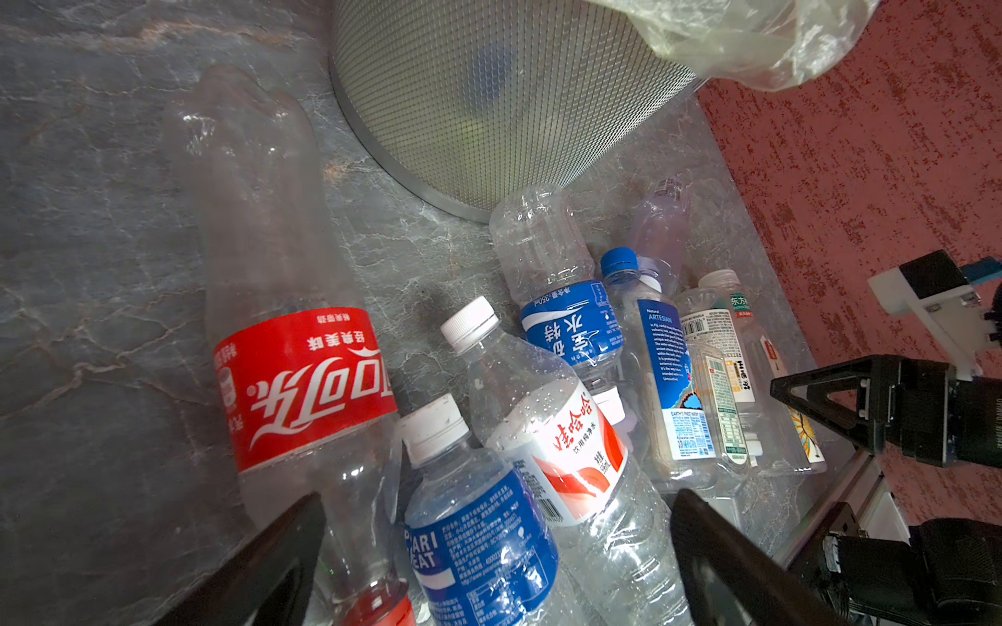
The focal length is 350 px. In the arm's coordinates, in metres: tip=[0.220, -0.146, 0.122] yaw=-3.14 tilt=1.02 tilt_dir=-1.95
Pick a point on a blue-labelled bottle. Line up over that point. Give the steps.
Blue-labelled bottle: pixel (485, 559)
Spot straight below the gripper: (403, 506)
Offset right in the image ~ 0.029 m
Offset up in the image ~ -0.018 m
Image right, in the arm's axes = (cos(yaw), sin(yaw)) = (cos(-3.14), sin(-3.14)) = (-1.000, -0.002)
Image up, in the arm's axes = (-sin(yaw), cos(yaw)) = (0.002, -1.000)
Move = offset right * image right + offset up * image up = 0.029 * (-1.000, -0.002) + (-0.018) * (0.002, -1.000) = (-0.029, 0.018) m
Goal = tip + move = (0.220, -0.146) + (-0.029, 0.018) = (0.191, -0.128) m
Distance to move = sqrt((-0.029)**2 + 0.018**2) = 0.034 m
Lined up to begin with (within 0.02 m)? 0.034 >= 0.02, so no
